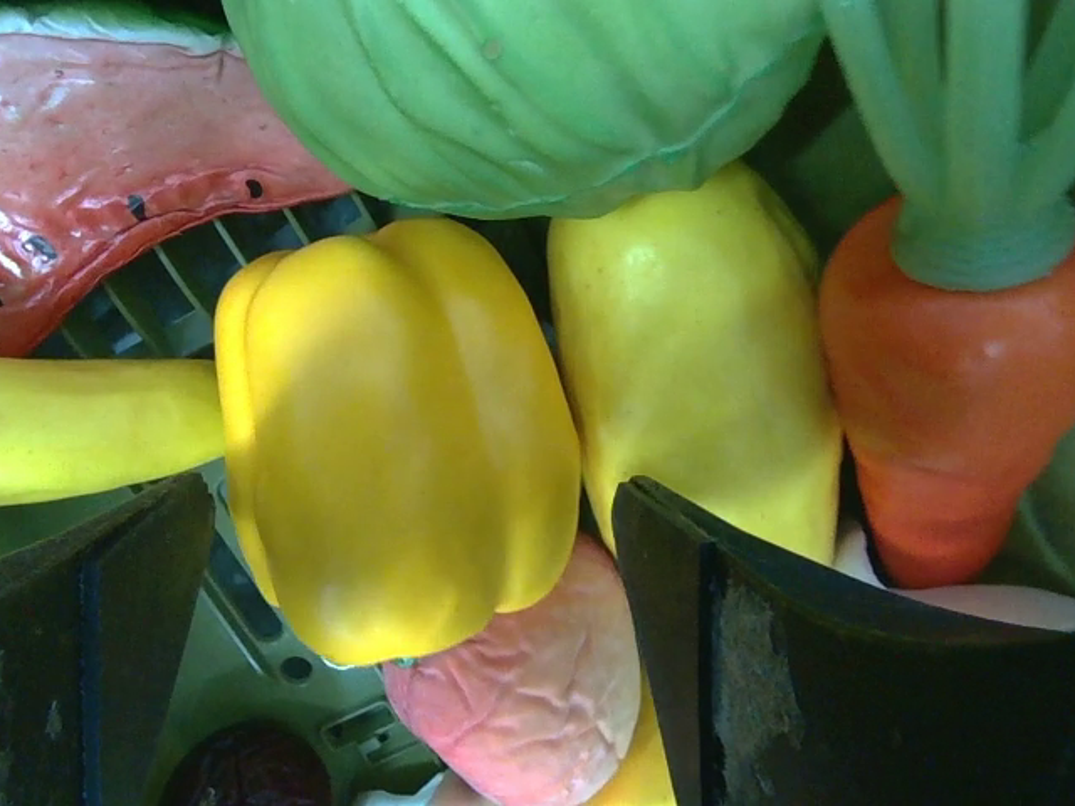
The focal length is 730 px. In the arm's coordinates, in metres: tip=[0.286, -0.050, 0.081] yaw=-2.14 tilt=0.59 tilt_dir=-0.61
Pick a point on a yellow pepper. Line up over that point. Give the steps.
Yellow pepper: pixel (407, 477)
Spot straight below the gripper: (410, 491)
Offset right in the picture ≈ 0.000 m
Offset up in the picture ≈ 0.012 m
Picture right, in the arm's axes = (cos(yaw), sin(yaw)) = (cos(-2.14), sin(-2.14)) = (-0.539, -0.842)
Picture up, in the arm's axes = (-sin(yaw), cos(yaw)) = (0.842, -0.539)
Move = offset right × picture right + offset up × picture up = 0.000 × (-0.539, -0.842) + 0.012 × (0.842, -0.539) = (0.010, -0.006) m
New position = tip + move = (0.286, -0.050) + (0.010, -0.006) = (0.296, -0.056) m
Length of the move = √(0.010² + (-0.006)²) = 0.012 m
Lined up already (within 0.02 m)? 0.012 < 0.02, so yes
